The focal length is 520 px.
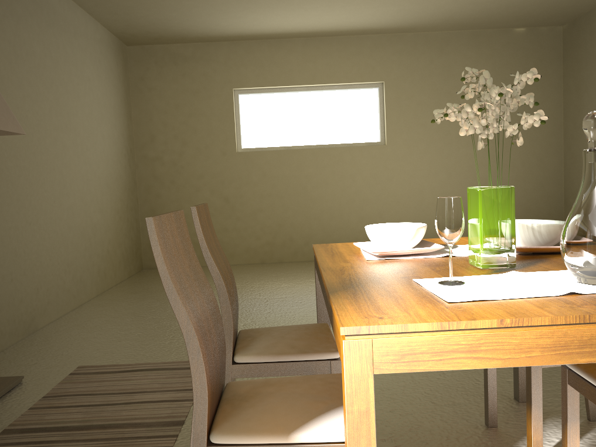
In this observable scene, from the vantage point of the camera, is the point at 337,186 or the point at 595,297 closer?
the point at 595,297

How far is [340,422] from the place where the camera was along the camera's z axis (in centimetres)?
131

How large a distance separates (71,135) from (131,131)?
1.95 m

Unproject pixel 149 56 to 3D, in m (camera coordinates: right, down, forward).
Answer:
(-1.97, -2.22, 6.89)

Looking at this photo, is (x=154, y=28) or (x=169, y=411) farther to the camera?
(x=154, y=28)

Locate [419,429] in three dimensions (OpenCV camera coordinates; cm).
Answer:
(52, 89, 224)

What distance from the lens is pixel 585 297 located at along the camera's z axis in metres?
1.18

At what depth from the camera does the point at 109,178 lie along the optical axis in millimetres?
5982

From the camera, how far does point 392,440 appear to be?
215 centimetres

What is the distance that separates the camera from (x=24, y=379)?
121 inches

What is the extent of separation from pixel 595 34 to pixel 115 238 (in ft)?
20.3

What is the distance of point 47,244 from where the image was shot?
440 cm

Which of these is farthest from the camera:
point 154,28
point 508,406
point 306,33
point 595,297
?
point 306,33

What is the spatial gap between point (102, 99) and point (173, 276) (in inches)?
205

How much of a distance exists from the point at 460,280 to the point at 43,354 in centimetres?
314

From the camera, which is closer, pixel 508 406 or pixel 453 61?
pixel 508 406

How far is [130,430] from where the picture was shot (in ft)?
7.69

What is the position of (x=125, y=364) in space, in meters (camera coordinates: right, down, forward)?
(-1.08, 0.88, 3.25)

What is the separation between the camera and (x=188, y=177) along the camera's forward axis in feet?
23.0

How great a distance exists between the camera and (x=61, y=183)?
4716 mm

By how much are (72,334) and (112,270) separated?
1994 millimetres

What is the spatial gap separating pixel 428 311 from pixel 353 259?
81 cm

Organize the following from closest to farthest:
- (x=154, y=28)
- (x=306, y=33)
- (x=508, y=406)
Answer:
(x=508, y=406), (x=154, y=28), (x=306, y=33)
